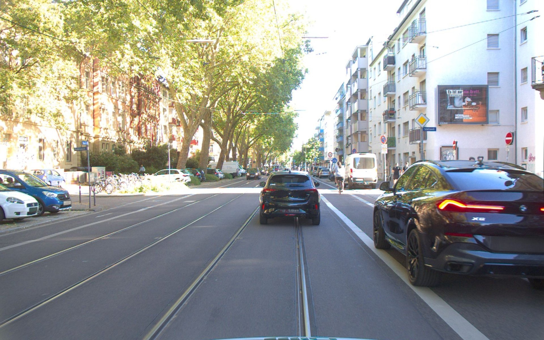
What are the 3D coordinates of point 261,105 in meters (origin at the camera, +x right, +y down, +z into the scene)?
(-2.19, -8.53, 66.70)

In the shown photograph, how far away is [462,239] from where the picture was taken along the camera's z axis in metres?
5.35

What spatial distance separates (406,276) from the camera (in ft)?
21.7

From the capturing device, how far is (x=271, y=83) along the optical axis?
4052 centimetres

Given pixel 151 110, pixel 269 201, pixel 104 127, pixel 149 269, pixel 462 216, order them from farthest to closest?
1. pixel 151 110
2. pixel 104 127
3. pixel 269 201
4. pixel 149 269
5. pixel 462 216

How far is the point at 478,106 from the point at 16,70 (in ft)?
107

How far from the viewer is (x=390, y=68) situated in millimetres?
48344

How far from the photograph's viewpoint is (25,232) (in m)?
12.9

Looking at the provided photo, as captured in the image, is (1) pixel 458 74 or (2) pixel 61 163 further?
(2) pixel 61 163

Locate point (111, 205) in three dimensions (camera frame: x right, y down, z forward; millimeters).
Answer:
(-7782, 1735, 21592)

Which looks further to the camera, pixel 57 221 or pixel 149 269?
pixel 57 221

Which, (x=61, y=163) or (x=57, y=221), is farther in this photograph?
(x=61, y=163)

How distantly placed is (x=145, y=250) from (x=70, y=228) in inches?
205

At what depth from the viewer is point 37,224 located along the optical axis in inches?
579

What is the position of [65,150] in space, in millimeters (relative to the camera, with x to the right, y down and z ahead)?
(-19919, -1564, 43268)

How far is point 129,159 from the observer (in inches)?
1994

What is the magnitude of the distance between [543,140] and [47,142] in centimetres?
3915

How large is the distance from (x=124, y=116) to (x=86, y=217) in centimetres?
4291

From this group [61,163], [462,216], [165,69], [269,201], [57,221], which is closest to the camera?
[462,216]

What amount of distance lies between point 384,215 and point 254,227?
13.8 feet

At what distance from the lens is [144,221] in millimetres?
13441

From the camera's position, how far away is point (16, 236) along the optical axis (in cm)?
1207

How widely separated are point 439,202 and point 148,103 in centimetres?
6675
